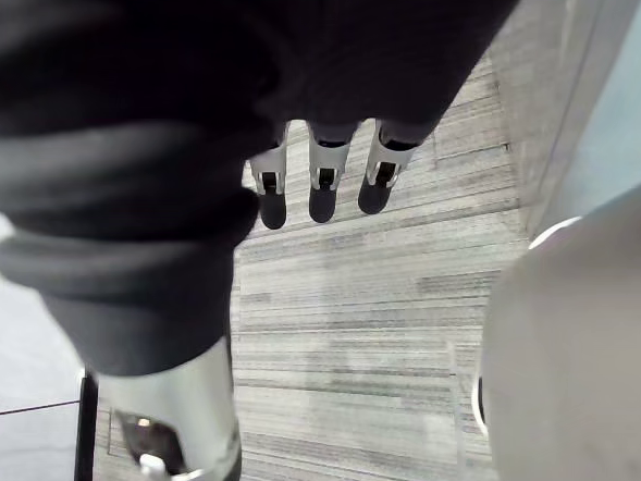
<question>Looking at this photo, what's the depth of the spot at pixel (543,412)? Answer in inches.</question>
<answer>4.5 inches</answer>
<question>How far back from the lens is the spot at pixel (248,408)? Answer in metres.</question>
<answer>0.726 metres</answer>
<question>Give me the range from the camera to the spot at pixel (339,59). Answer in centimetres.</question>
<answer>6.3 centimetres</answer>
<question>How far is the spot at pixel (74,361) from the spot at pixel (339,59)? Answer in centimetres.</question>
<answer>115.5 centimetres</answer>
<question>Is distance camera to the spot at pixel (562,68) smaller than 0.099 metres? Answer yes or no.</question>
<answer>no</answer>
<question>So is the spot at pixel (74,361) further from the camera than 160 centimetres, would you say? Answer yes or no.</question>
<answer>no</answer>
